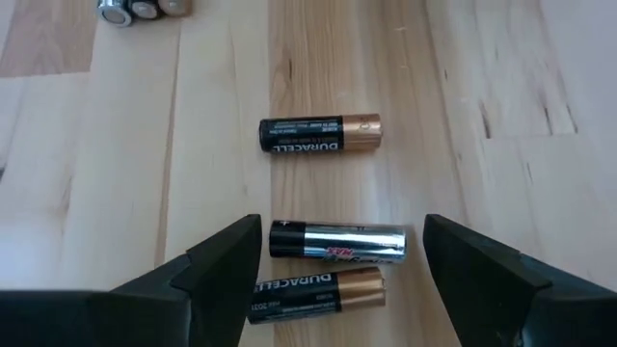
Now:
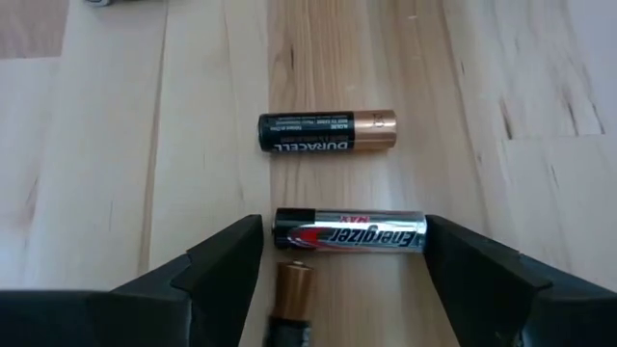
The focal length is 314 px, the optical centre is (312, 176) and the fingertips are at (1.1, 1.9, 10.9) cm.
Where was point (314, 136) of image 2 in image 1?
[308, 138]
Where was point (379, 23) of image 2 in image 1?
[369, 35]
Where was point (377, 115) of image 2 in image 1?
[364, 118]
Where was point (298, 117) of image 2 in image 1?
[293, 121]
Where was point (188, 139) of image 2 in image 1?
[199, 143]
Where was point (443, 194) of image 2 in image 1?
[426, 191]
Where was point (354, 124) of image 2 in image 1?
[343, 127]
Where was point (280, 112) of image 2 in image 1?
[278, 117]
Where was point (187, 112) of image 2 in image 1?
[198, 118]
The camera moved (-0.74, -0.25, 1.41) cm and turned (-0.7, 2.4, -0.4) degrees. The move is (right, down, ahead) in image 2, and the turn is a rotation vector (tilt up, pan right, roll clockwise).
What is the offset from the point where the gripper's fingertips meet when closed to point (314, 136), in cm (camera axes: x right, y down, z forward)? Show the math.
Match in image 1: (308, 138)
Lens distortion: small
Corrected for the turn = (308, 138) rotated by (0.7, -2.4, 0.4) degrees = (295, 134)
Parallax in x = 295 − 314 = -19 px
Pixels from centre = 295 − 312 = -17 px
Depth = (focal length × move right − pixels from centre × move ahead) ÷ parallax = (314 × (-0.74) − (-17) × 1.41) ÷ (-19) = (-232.36 − (-23.97)) ÷ (-19) = -208.39 ÷ (-19) = 11.0 cm
Right of the camera = (x − centre x) × depth ÷ focal length = (314 − 312) × 11.0 ÷ 314 = 0.1 cm
Down from the camera = (y − centre y) × depth ÷ focal length = (136 − 176) × 11.0 ÷ 314 = -1.4 cm
Offset = (right, down, depth) − fingertips = (0.1, -1.4, 11.0) − (1.1, 1.9, 10.9) = (-1.0, -3.3, 0.1) cm
Between the fingers? no
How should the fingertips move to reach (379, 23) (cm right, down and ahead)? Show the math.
Match in image 1: (369, 35)
Lens distortion: small
Corrected for the turn = (369, 35) rotated by (0.7, -2.4, 0.4) degrees = (357, 32)
Parallax in x = 357 − 379 = -22 px
Pixels from centre = 357 − 312 = 45 px
Depth = (focal length × move right − pixels from centre × move ahead) ÷ parallax = (314 × (-0.74) − 45 × 1.41) ÷ (-22) = (-232.36 − 63.45) ÷ (-22) = -295.81 ÷ (-22) = 13.4 cm
Right of the camera = (x − centre x) × depth ÷ focal length = (379 − 312) × 13.4 ÷ 314 = 2.9 cm
Down from the camera = (y − centre y) × depth ÷ focal length = (23 − 176) × 13.4 ÷ 314 = -6.5 cm
Offset = (right, down, depth) − fingertips = (2.9, -6.5, 13.4) − (1.1, 1.9, 10.9) = (1.8, -8.4, 2.5) cm
Between the fingers? no
